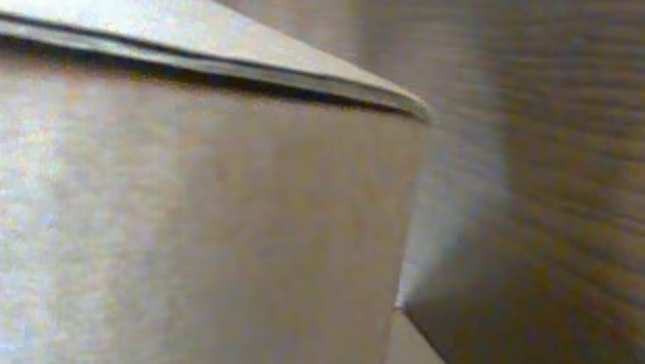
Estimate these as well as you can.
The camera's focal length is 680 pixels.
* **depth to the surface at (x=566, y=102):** 0.158 metres
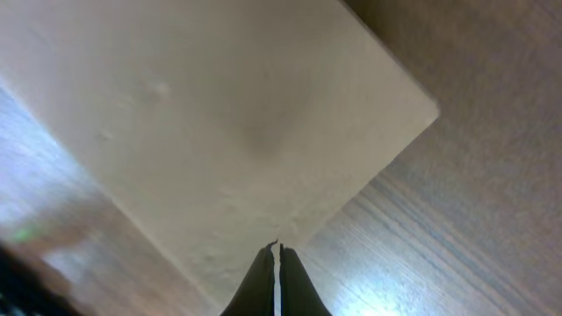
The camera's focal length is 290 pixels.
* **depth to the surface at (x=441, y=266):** 0.240 metres
